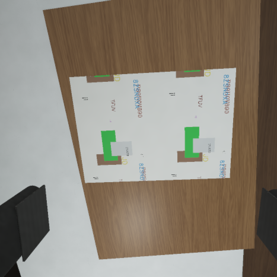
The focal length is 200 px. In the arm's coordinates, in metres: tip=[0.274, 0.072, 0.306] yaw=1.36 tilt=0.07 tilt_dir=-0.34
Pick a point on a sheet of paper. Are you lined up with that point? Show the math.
Sheet of paper: at (155, 125)
Where the gripper would land: (154, 116)
Offset right in the image ≈ 0.000 m
Offset up in the image ≈ -0.017 m
Image right, in the arm's axes = (cos(yaw), sin(yaw)) = (cos(1.36), sin(1.36)) = (0.209, 0.978)
Image up, in the arm's axes = (-sin(yaw), cos(yaw)) = (-0.978, 0.209)
Move = offset right × image right + offset up × image up = 0.000 × (0.209, 0.978) + (-0.017) × (-0.978, 0.209) = (0.017, -0.004) m
Target = tip + move = (0.274, 0.072) + (0.017, -0.004) = (0.291, 0.068) m
Length of the move = √(0.017² + (-0.004)²) = 0.017 m
Lined up (within 0.02 m)? 0.017 < 0.02, so yes
